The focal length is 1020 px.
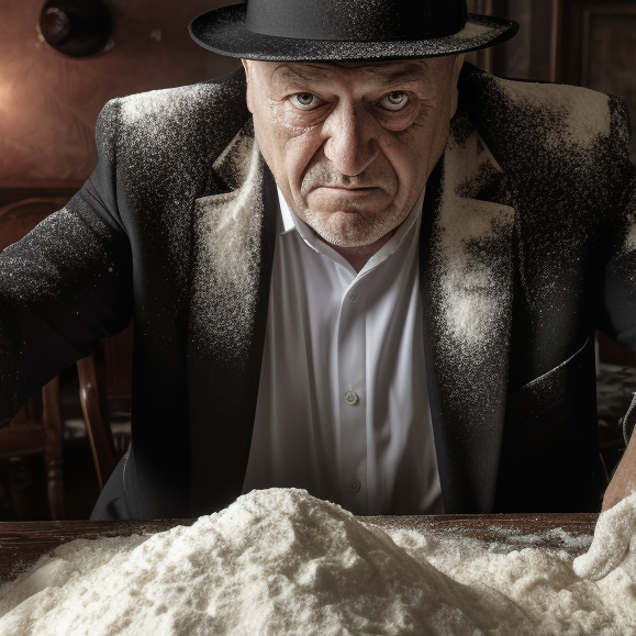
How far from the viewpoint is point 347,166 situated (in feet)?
4.86

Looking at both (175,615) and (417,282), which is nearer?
(175,615)

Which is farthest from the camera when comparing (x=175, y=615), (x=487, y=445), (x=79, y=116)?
(x=79, y=116)

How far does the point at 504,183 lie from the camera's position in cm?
176

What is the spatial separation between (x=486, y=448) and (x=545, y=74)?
11.1 feet

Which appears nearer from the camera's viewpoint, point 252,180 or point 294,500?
point 294,500

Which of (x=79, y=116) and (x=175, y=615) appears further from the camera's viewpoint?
(x=79, y=116)

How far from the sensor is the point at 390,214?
1.57 metres

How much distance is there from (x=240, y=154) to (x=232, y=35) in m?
0.29

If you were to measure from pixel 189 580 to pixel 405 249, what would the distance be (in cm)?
100

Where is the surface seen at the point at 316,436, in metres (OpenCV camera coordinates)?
(0.00, 0.21, 1.82)

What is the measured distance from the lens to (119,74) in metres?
4.70

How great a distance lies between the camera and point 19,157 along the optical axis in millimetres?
4752

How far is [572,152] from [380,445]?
598mm

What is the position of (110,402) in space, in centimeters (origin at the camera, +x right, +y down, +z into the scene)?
(-76, 31, 369)

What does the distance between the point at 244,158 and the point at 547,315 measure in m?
0.58

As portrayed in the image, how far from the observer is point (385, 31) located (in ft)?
4.62

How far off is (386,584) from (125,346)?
9.34ft

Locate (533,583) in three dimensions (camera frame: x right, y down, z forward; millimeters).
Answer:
(236, 290, 1097)

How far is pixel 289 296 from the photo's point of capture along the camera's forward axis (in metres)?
1.81

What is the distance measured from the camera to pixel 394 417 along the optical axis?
5.88 feet

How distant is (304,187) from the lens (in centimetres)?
155

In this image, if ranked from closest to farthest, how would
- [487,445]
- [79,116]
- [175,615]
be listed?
1. [175,615]
2. [487,445]
3. [79,116]
